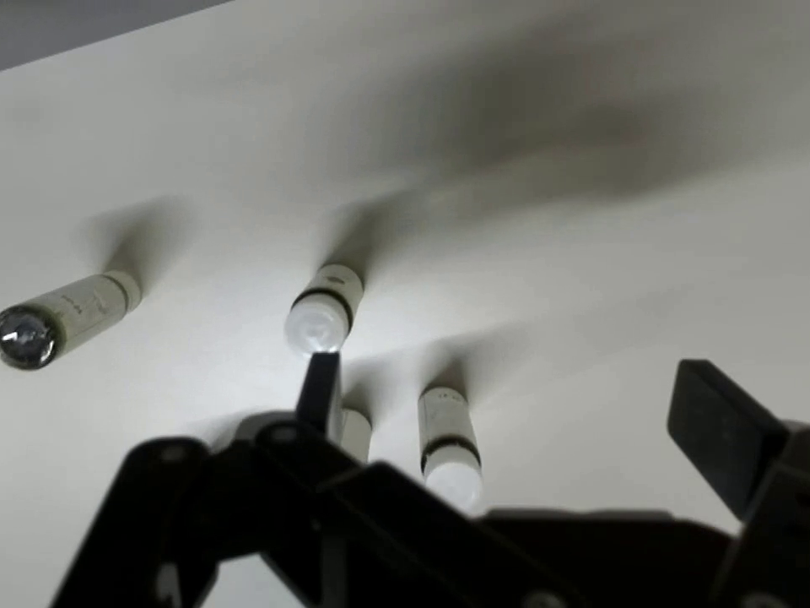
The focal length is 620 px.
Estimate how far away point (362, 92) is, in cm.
27.0
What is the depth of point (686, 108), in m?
0.270
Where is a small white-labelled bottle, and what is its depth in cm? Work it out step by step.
Position in the image: (321, 315)
Edge pixels: (298, 297), (352, 325)
Span in the image = √((352 - 298)² + (325 - 297)²) = 61 px
Actual span ≈ 2.2 cm
Distance from the camera = focal length · actual span / span in the image = 620 · 2.2 / 61 = 22.4 cm
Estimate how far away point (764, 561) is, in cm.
7.6
